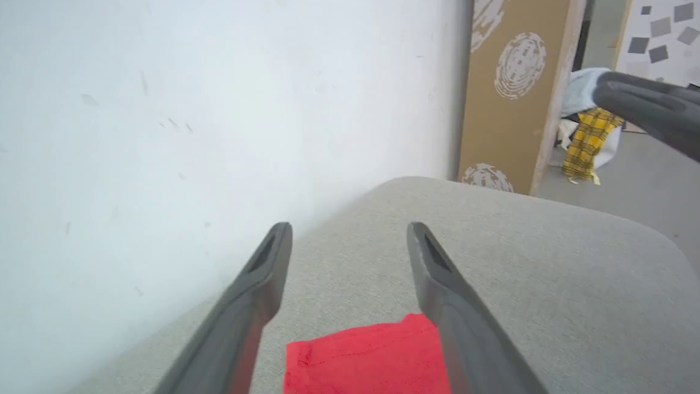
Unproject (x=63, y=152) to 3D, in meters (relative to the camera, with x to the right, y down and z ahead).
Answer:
(-0.322, -0.050, 0.329)

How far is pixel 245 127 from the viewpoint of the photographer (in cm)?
49.1

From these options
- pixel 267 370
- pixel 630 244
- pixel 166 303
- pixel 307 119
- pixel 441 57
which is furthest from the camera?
pixel 441 57

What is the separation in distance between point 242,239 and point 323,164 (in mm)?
226

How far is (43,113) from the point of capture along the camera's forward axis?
30.6 cm

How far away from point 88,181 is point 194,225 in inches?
5.97

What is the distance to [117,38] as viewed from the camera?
335 millimetres

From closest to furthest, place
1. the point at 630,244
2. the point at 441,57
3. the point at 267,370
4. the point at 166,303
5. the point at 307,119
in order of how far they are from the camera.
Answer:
the point at 267,370, the point at 630,244, the point at 166,303, the point at 307,119, the point at 441,57

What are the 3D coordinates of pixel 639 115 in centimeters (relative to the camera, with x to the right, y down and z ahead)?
(16.7, -4.7, 15.9)

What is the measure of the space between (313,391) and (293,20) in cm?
53.2

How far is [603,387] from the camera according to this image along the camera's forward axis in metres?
0.226

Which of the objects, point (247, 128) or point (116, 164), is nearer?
point (116, 164)

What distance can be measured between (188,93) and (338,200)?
0.393 m

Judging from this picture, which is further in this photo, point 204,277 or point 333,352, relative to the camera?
point 204,277

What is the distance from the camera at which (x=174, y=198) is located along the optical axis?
44.1 centimetres

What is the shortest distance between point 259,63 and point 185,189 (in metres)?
0.229

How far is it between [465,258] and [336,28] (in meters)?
0.489

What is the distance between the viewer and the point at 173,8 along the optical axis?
1.208 ft

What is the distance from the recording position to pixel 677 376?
0.738 feet

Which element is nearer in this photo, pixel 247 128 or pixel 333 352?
pixel 333 352

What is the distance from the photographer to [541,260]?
1.115 feet

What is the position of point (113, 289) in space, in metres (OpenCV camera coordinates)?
(-0.327, 0.129, 0.416)

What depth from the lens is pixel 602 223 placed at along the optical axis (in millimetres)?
380
